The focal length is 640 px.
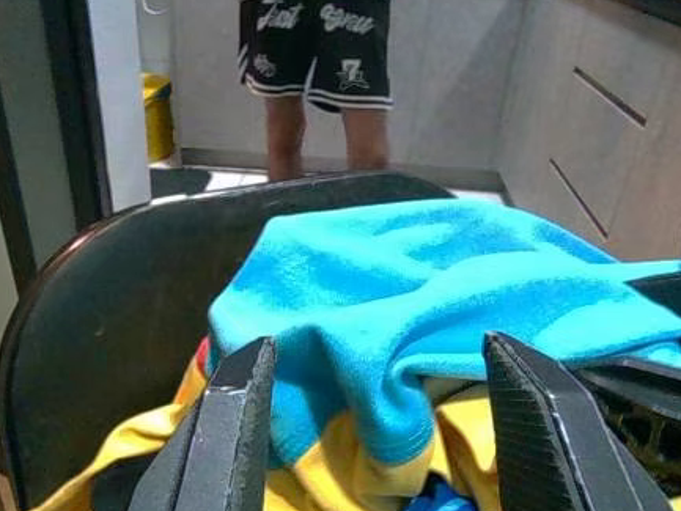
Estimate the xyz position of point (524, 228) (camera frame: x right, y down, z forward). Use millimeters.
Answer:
(81, -12, 291)

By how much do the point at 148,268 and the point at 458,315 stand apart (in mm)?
270

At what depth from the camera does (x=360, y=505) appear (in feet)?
0.611

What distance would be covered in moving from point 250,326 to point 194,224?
20.4 cm

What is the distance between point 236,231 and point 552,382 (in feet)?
1.188

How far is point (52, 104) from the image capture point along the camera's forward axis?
854 millimetres

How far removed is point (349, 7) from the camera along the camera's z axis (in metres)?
1.113

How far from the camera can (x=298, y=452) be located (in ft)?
0.638

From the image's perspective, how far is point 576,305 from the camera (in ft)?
0.694

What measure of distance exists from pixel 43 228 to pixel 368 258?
2.344ft

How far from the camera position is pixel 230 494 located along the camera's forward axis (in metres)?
0.073

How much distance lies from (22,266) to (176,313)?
1.628 feet

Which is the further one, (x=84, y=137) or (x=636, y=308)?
(x=84, y=137)

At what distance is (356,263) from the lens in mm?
256

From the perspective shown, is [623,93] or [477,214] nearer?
[477,214]

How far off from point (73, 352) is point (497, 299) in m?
0.289

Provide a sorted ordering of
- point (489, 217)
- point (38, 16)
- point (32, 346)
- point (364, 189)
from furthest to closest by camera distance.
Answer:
point (38, 16) > point (364, 189) > point (32, 346) > point (489, 217)

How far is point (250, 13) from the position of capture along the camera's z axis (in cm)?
112.7

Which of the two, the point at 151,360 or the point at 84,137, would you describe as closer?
the point at 151,360

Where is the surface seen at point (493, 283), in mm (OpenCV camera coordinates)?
(47, 9, 201)

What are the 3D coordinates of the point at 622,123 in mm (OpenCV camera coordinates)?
(505, -236, 1195)

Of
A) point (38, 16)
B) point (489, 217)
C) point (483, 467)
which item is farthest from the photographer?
point (38, 16)

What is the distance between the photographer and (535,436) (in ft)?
0.285
